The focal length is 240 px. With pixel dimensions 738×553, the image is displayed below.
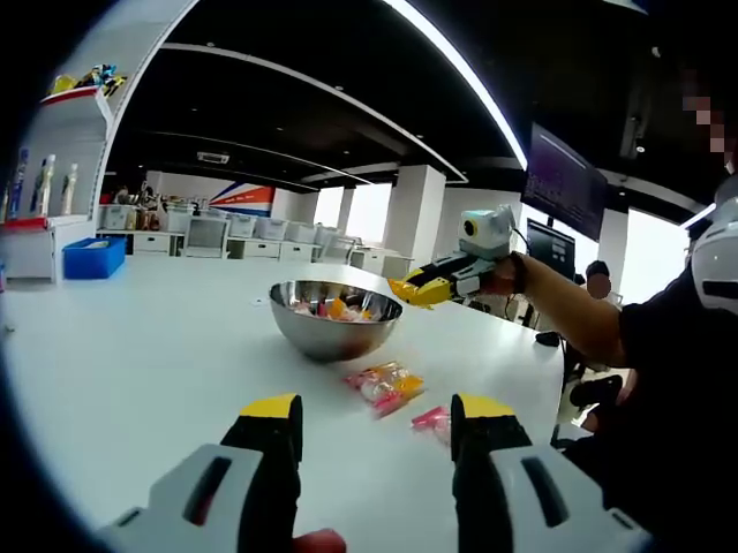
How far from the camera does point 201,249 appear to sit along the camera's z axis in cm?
182.1

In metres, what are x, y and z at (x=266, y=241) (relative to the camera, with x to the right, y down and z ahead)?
(-1.125, -0.406, 2.287)

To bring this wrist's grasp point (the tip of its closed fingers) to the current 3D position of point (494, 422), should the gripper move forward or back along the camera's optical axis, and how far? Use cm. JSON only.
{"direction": "back", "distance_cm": 4.8}

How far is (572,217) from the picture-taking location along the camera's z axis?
78.5cm

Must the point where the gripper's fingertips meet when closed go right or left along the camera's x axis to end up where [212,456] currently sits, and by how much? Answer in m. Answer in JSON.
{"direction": "left", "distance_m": 0.044}

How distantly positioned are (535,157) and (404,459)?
39.85 inches

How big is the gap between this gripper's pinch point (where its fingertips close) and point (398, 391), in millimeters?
173

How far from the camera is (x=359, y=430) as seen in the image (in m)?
0.211

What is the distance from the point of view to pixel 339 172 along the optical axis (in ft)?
17.619

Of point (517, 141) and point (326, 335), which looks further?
point (517, 141)

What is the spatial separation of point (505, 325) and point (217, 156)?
6.853 m

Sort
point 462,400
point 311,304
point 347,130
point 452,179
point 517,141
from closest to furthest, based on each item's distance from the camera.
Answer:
1. point 462,400
2. point 311,304
3. point 517,141
4. point 347,130
5. point 452,179

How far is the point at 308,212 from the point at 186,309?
6.495 m

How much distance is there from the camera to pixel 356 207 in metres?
5.747

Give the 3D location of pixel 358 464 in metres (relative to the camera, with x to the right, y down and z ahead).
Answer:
(-0.016, 0.158, 0.165)

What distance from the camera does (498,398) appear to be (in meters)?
0.297

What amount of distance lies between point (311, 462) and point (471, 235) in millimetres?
340

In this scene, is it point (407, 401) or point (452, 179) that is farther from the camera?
point (452, 179)

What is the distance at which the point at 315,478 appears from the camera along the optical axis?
14.0cm

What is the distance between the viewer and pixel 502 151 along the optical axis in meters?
3.179

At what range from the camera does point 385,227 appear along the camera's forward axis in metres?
5.132

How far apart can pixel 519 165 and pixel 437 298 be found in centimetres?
442.6

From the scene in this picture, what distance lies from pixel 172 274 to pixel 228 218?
170.8 cm

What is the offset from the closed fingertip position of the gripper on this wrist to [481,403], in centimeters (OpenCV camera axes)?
(5.0, 0.5, -3.2)

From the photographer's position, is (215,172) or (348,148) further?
(215,172)

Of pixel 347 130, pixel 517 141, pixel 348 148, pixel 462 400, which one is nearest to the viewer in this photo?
pixel 462 400

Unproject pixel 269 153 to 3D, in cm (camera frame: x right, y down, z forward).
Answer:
(-255.9, -302.2, 479.8)
